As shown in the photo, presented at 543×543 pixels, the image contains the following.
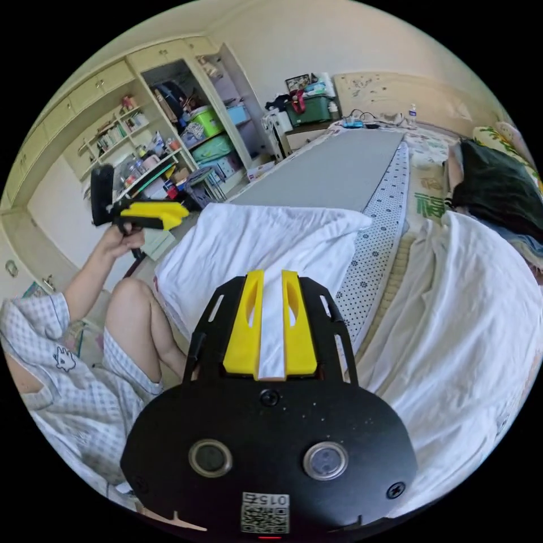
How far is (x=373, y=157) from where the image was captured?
0.66 meters

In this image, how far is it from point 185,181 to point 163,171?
0.47 meters

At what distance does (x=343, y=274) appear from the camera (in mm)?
375

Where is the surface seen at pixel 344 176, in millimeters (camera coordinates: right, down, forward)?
(335, -472, 623)

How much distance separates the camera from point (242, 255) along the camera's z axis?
0.51m

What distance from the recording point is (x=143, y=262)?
2.83m

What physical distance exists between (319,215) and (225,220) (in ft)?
1.37

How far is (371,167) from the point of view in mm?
604

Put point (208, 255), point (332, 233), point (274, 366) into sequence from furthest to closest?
point (208, 255)
point (332, 233)
point (274, 366)

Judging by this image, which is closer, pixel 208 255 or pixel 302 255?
pixel 302 255

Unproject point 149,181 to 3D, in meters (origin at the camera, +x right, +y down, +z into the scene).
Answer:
(-2.181, -1.684, 2.023)

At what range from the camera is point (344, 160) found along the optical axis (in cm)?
71.4

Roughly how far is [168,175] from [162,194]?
416 millimetres

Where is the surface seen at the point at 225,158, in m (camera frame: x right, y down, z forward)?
(-1.007, -2.538, 2.779)

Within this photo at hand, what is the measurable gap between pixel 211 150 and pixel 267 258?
3.38m

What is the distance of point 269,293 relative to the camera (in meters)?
0.36

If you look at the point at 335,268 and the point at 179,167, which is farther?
the point at 179,167

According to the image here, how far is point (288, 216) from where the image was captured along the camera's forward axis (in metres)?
0.55

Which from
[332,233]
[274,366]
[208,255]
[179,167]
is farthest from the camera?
[179,167]

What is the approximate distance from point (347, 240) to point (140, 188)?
3.23m

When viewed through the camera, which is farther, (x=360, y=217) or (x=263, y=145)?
(x=263, y=145)

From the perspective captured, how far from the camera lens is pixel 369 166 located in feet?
2.02

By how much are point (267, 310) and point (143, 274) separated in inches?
132.72
